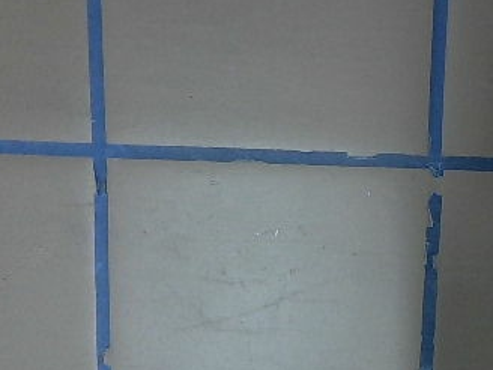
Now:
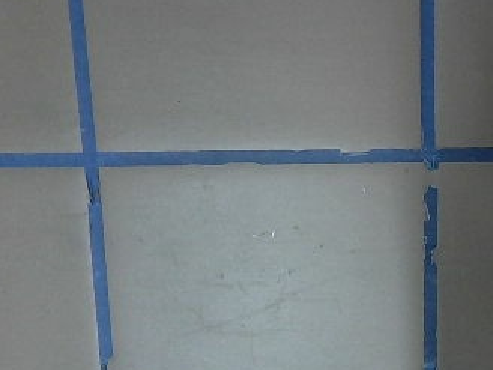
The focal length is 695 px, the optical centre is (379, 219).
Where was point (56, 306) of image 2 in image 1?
[56, 294]
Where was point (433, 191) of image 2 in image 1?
[437, 198]
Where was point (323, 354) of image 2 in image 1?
[320, 355]
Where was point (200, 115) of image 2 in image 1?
[210, 111]
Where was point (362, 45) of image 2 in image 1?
[374, 51]
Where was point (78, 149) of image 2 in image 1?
[88, 140]
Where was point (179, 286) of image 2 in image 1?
[180, 280]
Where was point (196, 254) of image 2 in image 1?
[198, 250]
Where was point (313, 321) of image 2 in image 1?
[311, 321]
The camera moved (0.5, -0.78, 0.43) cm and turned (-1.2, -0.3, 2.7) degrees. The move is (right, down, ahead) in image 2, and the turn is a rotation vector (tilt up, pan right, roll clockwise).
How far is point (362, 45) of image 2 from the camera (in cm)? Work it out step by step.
Same point in image 1: (374, 51)
Lens distortion: small
Corrected for the turn = (374, 51) rotated by (1.2, 0.3, -2.7) degrees = (369, 36)
Parallax in y = 36 − 45 = -9 px, too small to triangulate
Depth by eye ≈ 48.0 cm
